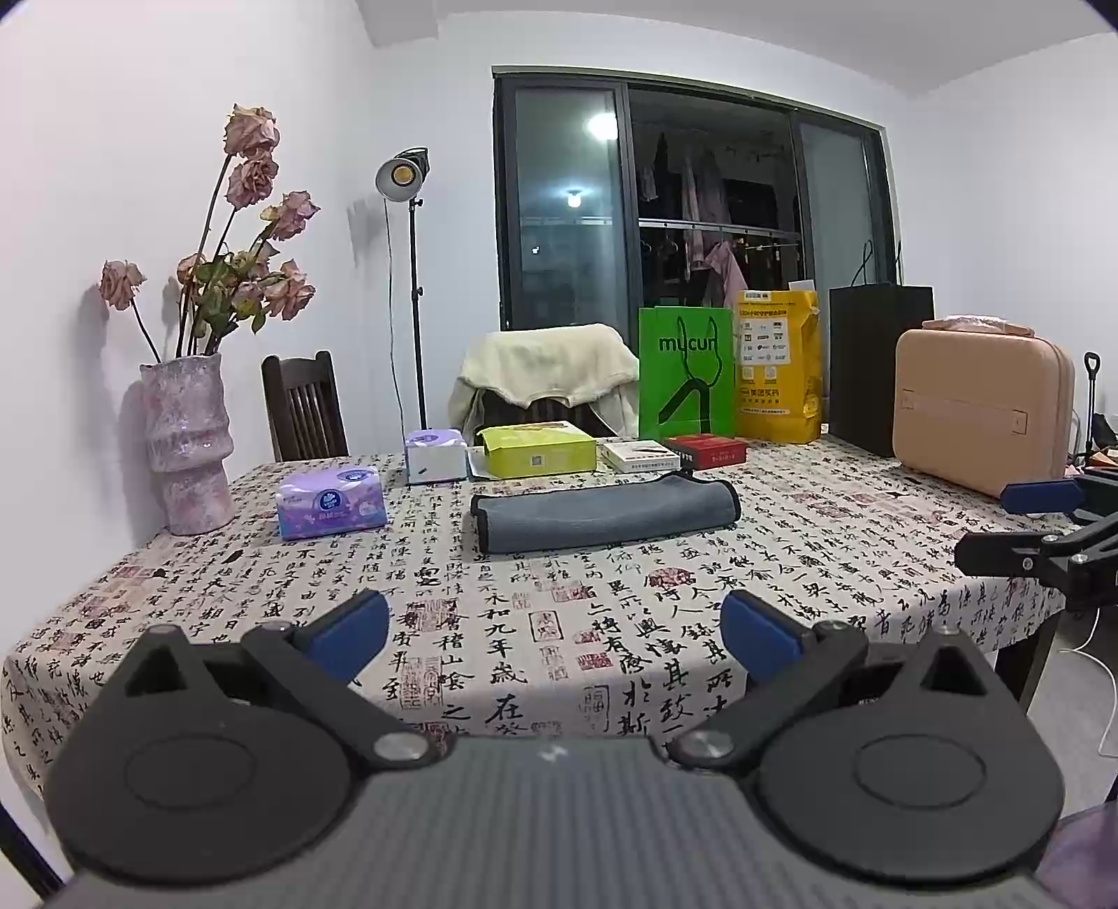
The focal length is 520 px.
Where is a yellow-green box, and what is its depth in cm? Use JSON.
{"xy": [533, 449], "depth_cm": 81.9}
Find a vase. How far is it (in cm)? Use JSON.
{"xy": [188, 437], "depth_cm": 56.4}
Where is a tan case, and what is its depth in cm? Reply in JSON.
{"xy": [979, 405], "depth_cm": 55.6}
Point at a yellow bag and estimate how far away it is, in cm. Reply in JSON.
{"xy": [778, 358], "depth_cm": 95.8}
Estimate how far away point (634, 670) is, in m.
0.33
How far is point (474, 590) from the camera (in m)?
0.46
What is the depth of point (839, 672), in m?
0.07
